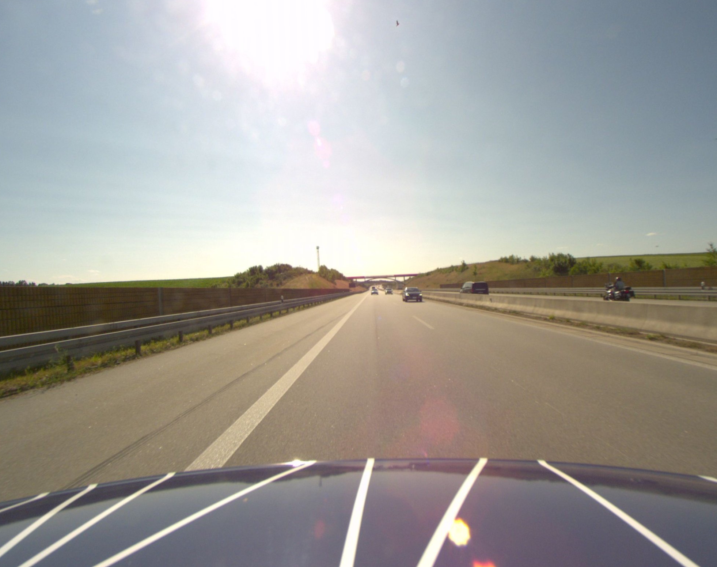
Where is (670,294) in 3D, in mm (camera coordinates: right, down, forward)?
(16288, 552, 16679)

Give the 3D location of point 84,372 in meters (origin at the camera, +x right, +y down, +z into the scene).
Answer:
(-6.22, 2.03, 7.78)

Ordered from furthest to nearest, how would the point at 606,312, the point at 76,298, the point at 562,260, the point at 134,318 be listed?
the point at 562,260 → the point at 134,318 → the point at 606,312 → the point at 76,298

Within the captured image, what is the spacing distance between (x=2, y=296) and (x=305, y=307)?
23.2 meters

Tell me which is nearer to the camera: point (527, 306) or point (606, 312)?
point (606, 312)

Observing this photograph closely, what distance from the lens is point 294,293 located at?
108 feet

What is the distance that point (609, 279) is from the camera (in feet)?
102

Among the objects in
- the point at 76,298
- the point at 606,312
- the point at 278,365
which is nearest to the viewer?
the point at 278,365

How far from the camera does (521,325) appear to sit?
42.2 feet

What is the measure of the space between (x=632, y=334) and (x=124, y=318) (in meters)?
15.2

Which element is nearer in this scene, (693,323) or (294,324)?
(693,323)

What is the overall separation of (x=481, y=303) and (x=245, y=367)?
19.1 meters

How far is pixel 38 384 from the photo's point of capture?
6932 millimetres

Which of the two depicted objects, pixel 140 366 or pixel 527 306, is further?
pixel 527 306

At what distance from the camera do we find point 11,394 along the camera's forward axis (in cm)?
629

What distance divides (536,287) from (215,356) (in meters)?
43.4

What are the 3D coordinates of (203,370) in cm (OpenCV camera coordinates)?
(-338, 191, 736)

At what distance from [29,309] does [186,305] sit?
634cm

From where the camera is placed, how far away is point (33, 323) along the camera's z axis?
806cm

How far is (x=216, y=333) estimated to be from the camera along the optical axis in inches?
539

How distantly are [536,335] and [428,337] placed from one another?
11.5 ft

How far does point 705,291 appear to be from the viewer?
20274 mm

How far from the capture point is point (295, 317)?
20.2m
